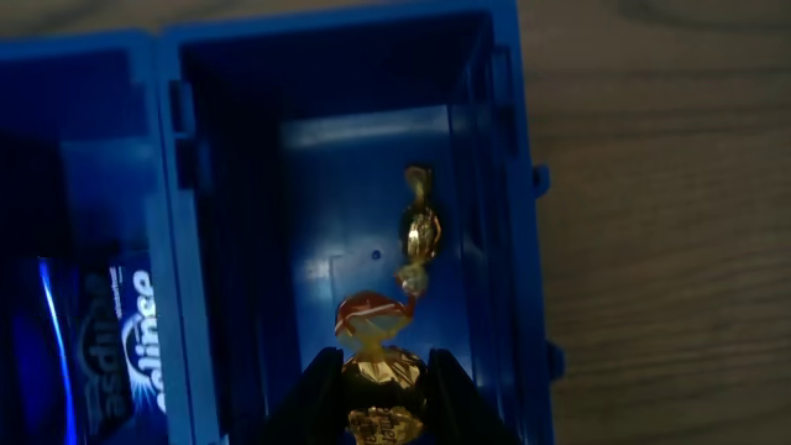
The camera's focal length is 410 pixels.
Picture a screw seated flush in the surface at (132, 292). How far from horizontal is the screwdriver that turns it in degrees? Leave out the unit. 74
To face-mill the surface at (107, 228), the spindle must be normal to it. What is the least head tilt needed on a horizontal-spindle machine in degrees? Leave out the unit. 86
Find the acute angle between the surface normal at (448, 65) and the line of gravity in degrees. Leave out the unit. 88
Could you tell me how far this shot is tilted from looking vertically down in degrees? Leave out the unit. 1
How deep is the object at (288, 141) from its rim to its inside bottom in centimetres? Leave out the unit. 8
